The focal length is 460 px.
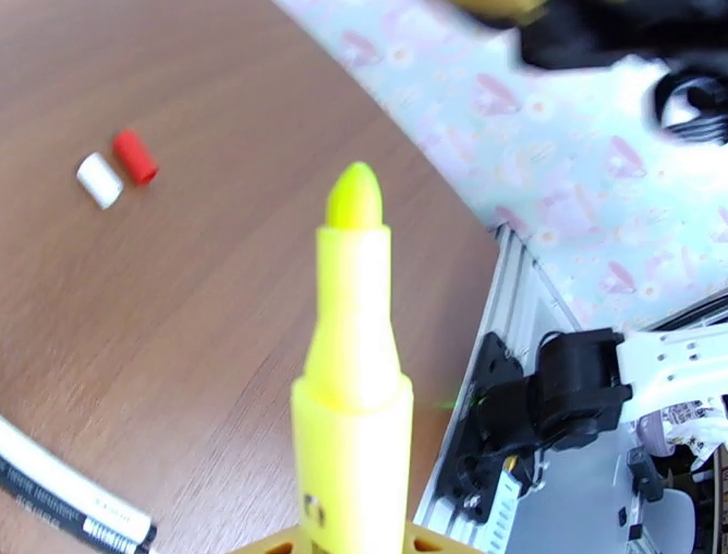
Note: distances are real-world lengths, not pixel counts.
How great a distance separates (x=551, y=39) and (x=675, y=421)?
0.887m

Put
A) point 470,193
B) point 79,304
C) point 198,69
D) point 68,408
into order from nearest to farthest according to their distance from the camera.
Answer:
1. point 68,408
2. point 79,304
3. point 198,69
4. point 470,193

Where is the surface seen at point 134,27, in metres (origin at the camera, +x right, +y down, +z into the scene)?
(-0.201, -0.225, 0.321)

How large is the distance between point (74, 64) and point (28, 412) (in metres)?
0.256

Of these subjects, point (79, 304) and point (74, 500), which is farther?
point (79, 304)

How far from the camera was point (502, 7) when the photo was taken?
76 mm

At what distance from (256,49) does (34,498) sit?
1.405 feet

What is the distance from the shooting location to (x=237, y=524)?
0.229 meters

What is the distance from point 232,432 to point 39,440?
11.7cm

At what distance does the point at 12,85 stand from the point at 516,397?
0.472 metres

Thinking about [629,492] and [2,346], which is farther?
[629,492]

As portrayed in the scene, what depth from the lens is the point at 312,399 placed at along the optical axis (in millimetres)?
50

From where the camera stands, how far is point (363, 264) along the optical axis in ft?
0.160

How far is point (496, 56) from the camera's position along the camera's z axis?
1.654ft

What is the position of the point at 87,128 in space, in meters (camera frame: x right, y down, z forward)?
(-0.190, -0.107, 0.262)

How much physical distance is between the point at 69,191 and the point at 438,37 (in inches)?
18.28

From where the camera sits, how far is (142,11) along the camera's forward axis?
1.096 ft

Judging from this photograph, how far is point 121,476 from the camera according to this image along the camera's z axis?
0.654ft

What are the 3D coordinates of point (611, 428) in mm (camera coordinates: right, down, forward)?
(200, 117, 313)

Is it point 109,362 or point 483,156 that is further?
point 483,156

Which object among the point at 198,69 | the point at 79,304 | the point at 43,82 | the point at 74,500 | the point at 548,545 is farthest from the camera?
the point at 548,545

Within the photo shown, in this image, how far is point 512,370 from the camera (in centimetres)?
46.3

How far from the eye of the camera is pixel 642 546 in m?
0.563
